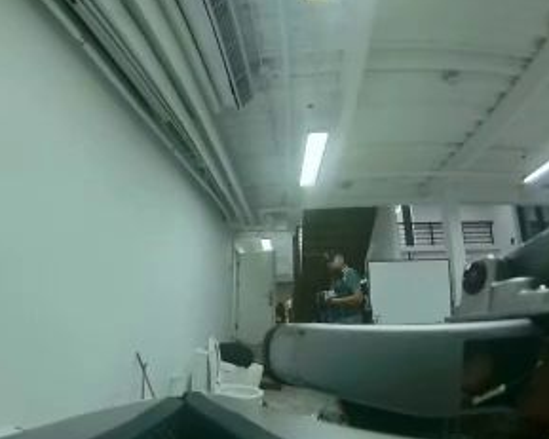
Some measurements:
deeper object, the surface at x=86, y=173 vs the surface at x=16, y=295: the surface at x=86, y=173
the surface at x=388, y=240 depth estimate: 4.79 m
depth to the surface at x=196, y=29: 1.52 m
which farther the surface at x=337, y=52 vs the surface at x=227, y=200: the surface at x=227, y=200
